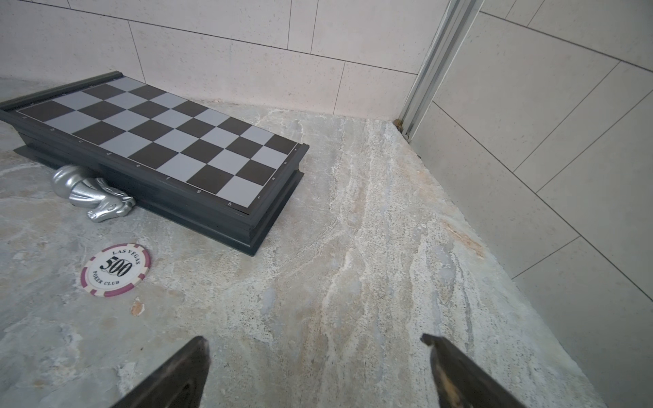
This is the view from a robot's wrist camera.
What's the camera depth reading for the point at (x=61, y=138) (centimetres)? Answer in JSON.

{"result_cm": 19.2}

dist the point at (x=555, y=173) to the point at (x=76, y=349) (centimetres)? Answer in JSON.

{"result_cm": 45.1}

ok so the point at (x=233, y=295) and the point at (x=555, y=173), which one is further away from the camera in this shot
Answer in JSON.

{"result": "point at (x=555, y=173)"}

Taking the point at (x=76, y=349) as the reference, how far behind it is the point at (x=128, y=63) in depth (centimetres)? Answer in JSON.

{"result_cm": 20.0}

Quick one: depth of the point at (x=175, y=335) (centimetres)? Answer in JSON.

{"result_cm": 15.1}

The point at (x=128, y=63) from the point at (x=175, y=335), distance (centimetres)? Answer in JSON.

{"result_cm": 38.5}

